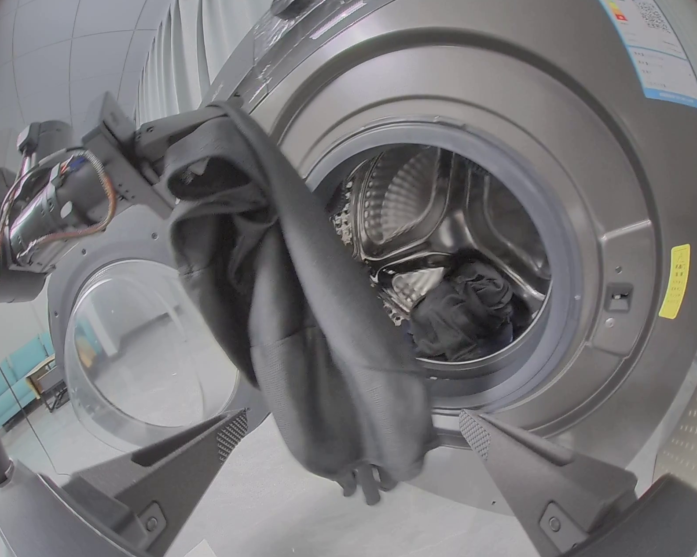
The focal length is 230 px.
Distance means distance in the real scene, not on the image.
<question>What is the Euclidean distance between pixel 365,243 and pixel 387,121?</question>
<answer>Roughly 42.9 cm.</answer>
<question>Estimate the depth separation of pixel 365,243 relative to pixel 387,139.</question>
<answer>Roughly 42.3 cm.</answer>
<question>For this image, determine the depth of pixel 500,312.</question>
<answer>Roughly 34.2 cm.</answer>
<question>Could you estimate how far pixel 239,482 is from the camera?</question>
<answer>Roughly 45.1 cm.</answer>
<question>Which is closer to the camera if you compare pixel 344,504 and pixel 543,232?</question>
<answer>Pixel 543,232.</answer>
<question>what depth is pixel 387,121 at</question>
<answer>Roughly 16.5 cm.</answer>
